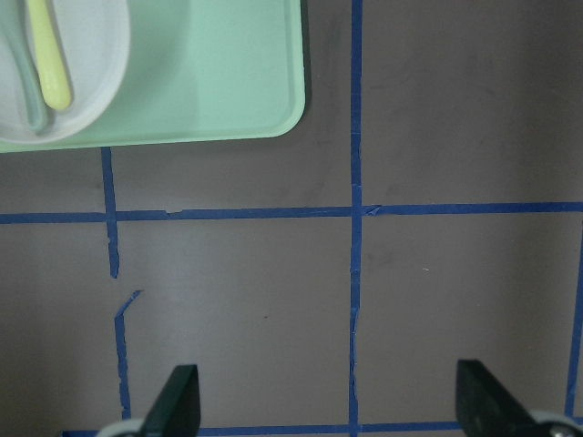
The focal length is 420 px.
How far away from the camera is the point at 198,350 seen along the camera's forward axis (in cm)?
44.5

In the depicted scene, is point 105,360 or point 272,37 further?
point 105,360

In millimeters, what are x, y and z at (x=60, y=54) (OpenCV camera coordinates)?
(-215, -154, 391)

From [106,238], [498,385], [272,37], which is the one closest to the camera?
[498,385]

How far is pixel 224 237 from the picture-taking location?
42.6 cm

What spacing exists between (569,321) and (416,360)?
168mm

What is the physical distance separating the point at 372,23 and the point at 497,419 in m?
0.369

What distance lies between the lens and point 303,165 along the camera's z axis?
16.38 inches

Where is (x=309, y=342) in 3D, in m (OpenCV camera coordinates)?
(0.017, 0.130, 0.446)

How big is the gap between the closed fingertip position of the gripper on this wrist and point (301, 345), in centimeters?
29.6

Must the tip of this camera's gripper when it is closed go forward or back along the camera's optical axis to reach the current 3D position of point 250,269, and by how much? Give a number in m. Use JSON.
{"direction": "forward", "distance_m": 0.272}

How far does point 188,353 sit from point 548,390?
39.4 centimetres

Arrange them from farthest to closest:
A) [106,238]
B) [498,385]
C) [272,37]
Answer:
[106,238] → [272,37] → [498,385]

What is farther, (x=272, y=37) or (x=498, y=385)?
(x=272, y=37)

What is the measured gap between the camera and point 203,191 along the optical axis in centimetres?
41.8

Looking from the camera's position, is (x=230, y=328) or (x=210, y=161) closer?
(x=210, y=161)

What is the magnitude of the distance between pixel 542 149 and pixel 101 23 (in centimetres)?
43.9

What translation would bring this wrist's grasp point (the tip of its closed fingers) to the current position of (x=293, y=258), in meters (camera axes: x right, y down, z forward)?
(-0.011, -0.019, 0.271)

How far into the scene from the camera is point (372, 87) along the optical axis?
1.331ft

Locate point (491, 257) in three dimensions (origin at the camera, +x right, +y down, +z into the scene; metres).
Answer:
(0.205, 0.038, 0.435)

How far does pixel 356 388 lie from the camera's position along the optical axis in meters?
0.456

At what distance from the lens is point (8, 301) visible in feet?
1.416

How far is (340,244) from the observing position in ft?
1.410

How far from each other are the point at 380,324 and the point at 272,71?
27.7 centimetres

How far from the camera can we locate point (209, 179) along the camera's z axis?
0.416 m

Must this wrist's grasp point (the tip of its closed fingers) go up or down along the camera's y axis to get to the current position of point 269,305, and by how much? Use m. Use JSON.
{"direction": "down", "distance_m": 0.031}

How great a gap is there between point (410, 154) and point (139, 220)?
10.87 inches
